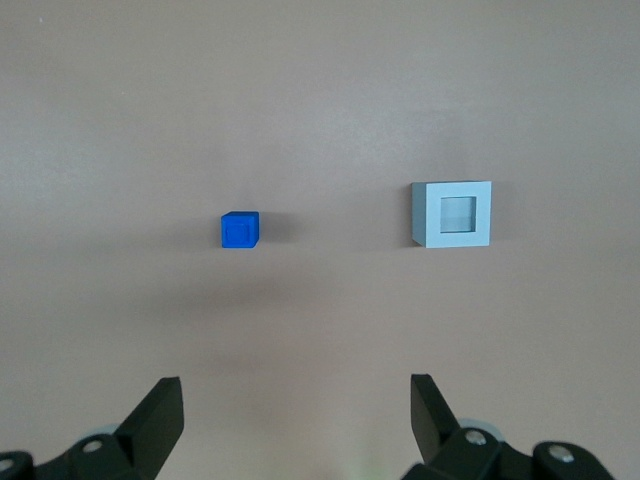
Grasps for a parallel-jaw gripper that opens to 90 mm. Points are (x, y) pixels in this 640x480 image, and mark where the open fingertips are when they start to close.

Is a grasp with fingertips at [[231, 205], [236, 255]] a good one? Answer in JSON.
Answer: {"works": true}

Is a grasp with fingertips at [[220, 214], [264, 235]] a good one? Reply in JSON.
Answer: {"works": true}

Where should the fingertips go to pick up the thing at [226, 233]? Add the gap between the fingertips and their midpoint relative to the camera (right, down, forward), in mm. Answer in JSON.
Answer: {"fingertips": [[219, 230], [263, 230]], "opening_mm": 66, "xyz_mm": [-122, -15, 570]}

